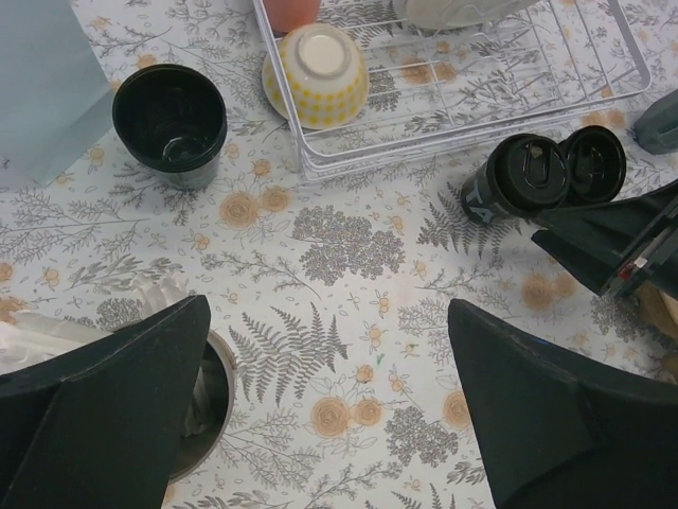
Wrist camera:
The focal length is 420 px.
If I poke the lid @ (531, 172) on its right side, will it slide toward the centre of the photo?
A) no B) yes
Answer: B
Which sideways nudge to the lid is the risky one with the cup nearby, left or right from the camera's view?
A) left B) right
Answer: A
